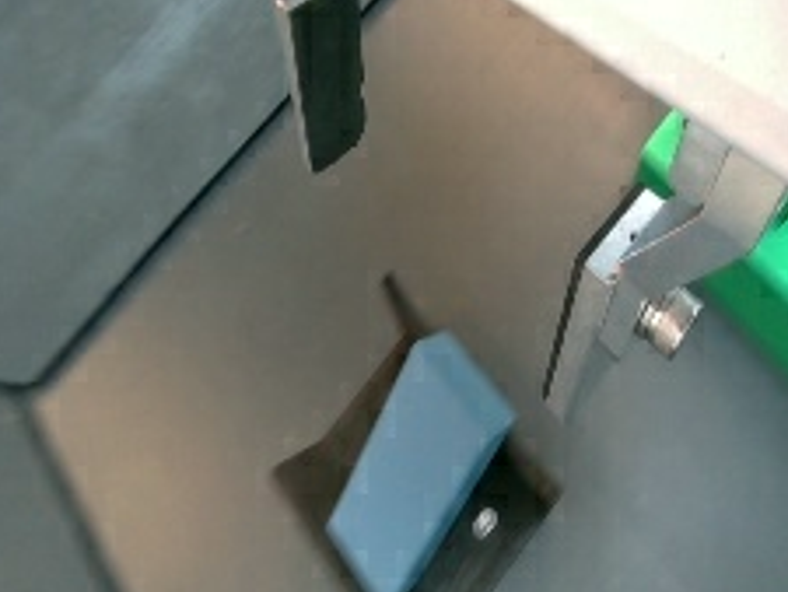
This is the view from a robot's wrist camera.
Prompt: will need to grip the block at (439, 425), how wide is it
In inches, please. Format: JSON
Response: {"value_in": 2.1}

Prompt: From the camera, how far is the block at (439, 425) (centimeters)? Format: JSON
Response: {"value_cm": 25.3}

